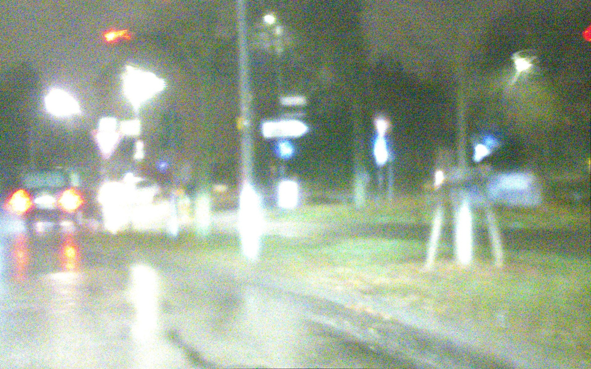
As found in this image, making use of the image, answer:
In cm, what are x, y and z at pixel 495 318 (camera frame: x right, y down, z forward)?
(194, 131, 1011)

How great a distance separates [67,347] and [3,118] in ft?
155

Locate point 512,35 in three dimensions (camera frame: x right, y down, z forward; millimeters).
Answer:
(2813, -1853, 13517)

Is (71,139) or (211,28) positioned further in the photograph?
(71,139)

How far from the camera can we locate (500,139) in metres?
69.5

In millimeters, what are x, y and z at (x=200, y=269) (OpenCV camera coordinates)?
(-1503, 1426, 17105)

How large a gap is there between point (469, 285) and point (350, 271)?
2434mm

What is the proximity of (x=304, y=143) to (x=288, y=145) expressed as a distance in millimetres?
594

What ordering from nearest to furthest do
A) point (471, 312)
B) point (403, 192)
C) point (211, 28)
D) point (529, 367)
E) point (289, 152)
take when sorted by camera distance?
point (529, 367) → point (471, 312) → point (211, 28) → point (289, 152) → point (403, 192)

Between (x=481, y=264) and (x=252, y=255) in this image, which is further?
(x=252, y=255)

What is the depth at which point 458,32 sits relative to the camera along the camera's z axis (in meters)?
14.1

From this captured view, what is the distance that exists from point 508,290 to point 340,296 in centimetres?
198

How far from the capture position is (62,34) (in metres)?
23.7

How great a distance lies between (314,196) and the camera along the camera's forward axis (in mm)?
36476

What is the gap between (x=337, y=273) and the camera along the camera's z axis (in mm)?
14732

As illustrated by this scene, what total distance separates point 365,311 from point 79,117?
1736 centimetres

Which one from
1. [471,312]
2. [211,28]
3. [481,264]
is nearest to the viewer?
[471,312]

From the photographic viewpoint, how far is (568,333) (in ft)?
30.4

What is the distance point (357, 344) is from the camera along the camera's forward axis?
964 cm

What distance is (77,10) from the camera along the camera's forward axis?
23449 mm

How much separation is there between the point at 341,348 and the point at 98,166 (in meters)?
19.0

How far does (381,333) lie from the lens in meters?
9.90

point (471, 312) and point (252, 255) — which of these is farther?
point (252, 255)
